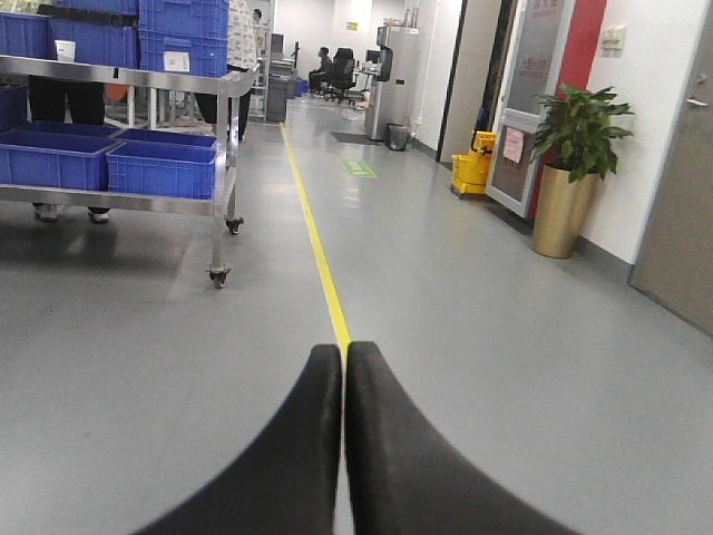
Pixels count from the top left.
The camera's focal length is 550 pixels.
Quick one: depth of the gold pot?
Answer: 10.6 feet
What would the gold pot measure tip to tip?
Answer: 1.5 feet
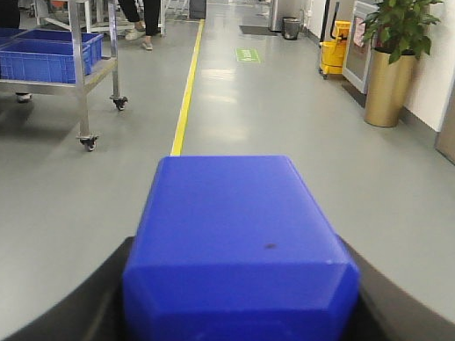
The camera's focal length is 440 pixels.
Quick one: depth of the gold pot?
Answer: 10.1 feet
